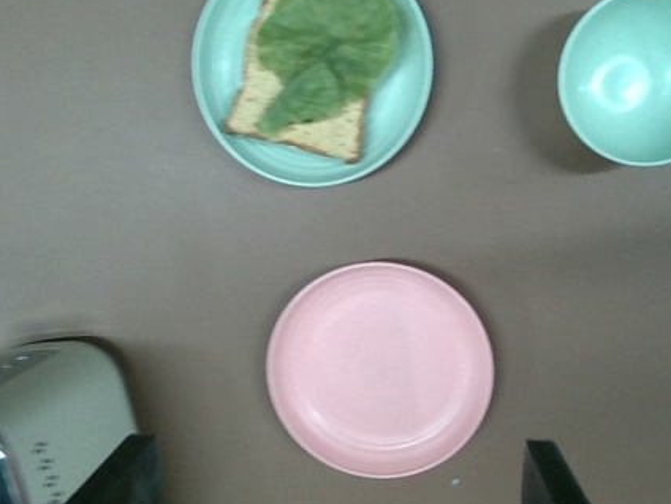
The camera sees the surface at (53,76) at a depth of 56 cm.
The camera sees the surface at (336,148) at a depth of 52 cm.
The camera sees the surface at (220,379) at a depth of 59 cm.
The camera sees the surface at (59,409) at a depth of 49 cm.
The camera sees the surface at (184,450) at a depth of 61 cm.
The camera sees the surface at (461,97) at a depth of 52 cm.
